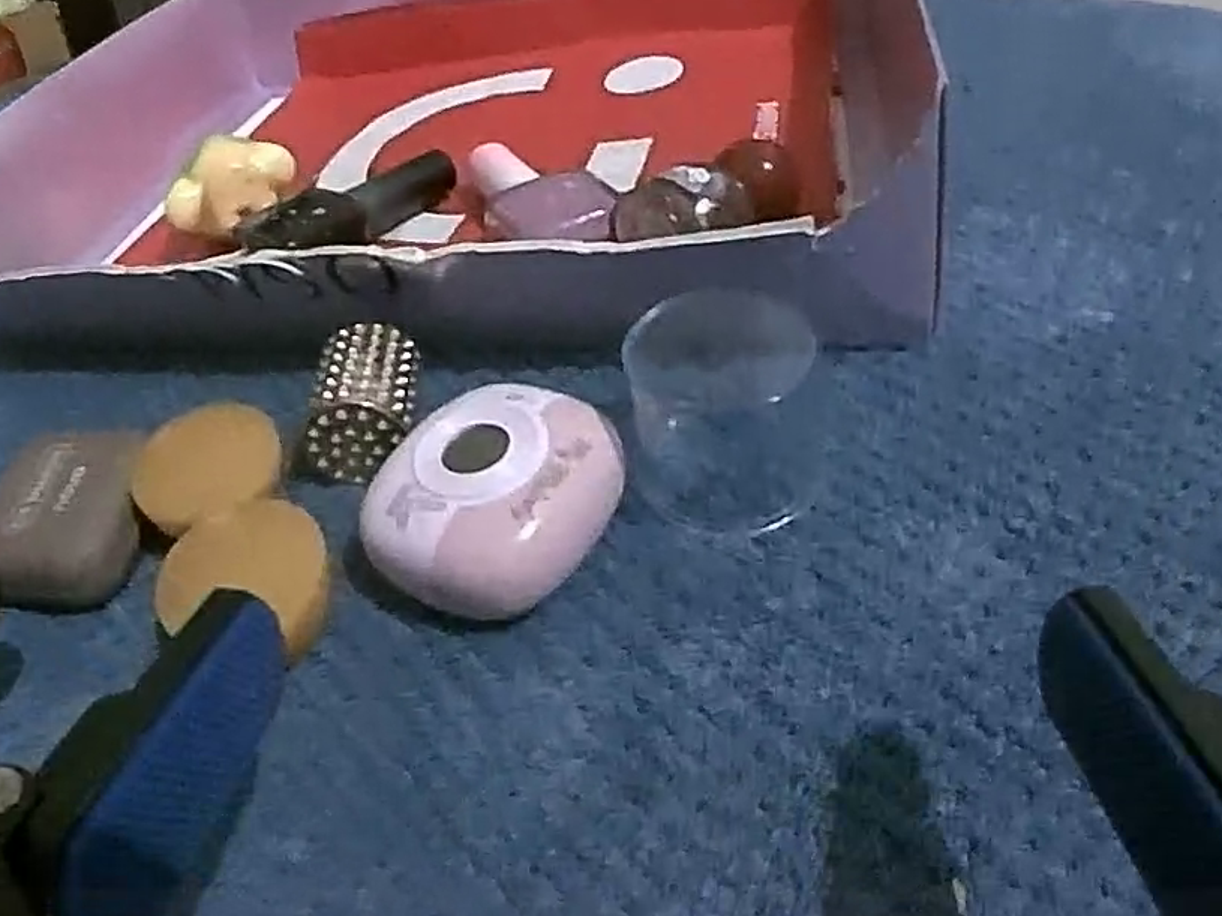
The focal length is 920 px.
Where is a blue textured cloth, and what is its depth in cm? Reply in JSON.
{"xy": [717, 892], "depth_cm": 11.8}
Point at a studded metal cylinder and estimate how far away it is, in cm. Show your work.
Location: (368, 378)
Edges: (342, 482), (385, 324)
Apparent size = √((385 − 342)² + (482 − 324)²) = 164 px
True size ≈ 3.7 cm
Distance from the camera = focal length × true size ÷ apparent size = 920 × 3.7 ÷ 164 = 20.8 cm
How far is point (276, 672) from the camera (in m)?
0.105
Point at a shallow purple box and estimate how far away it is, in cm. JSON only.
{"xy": [51, 189], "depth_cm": 29.7}
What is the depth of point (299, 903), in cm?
12.0
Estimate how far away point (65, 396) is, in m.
0.238
